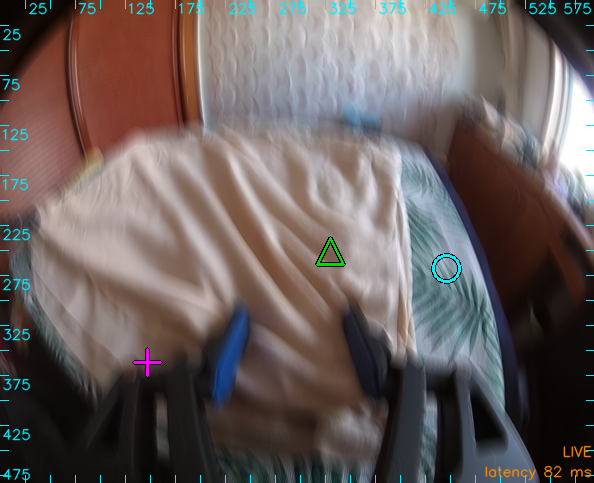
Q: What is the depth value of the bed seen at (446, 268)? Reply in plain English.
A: It's roughly 6.8 in from the lens.
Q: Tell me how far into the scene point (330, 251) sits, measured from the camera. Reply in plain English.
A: Depth: 6.1 in.
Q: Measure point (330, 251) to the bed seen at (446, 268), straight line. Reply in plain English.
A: Around 4.4 in.
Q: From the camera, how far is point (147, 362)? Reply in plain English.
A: It's about 4.1 in away.
